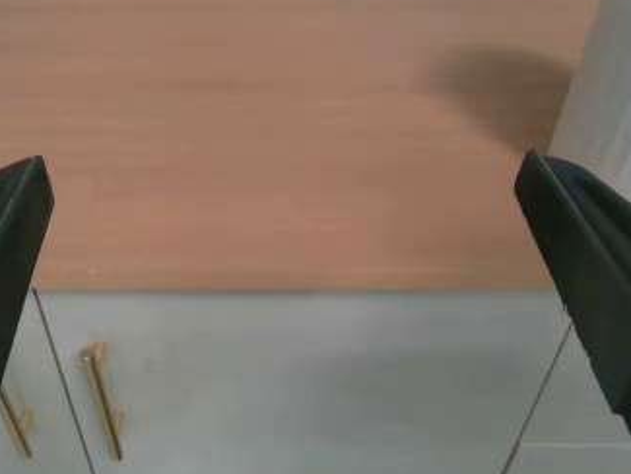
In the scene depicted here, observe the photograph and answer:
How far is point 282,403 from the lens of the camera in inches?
20.91

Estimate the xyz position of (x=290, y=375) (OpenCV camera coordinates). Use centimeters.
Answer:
(-2.2, 10.9, 50.2)

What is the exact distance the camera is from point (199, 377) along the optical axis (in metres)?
0.492

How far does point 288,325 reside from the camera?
1.483 feet

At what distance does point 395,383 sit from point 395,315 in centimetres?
9.2

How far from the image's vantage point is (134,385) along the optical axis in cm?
49.5

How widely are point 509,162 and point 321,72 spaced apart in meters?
0.217

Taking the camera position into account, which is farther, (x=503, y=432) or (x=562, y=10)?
(x=562, y=10)

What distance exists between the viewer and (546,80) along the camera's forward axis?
2.123 ft

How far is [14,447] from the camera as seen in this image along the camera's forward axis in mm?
554

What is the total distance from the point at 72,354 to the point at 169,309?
95 millimetres

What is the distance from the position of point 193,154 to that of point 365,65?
235 mm

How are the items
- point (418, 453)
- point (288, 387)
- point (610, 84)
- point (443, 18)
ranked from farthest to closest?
1. point (443, 18)
2. point (418, 453)
3. point (288, 387)
4. point (610, 84)

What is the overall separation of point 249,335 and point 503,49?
44.5 centimetres

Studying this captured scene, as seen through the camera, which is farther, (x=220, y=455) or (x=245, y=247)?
(x=220, y=455)

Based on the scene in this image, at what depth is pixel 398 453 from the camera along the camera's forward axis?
61.4cm

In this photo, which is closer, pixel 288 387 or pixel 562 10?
pixel 288 387

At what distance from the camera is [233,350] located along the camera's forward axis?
1.540ft

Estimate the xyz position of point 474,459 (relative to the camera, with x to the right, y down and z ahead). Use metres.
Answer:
(0.149, 0.212, 0.635)

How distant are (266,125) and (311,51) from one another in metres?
0.161

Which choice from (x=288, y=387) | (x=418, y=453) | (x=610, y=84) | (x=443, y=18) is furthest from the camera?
(x=443, y=18)

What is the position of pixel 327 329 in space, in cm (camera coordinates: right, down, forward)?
(0.6, 6.6, 46.0)

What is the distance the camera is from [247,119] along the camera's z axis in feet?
1.859
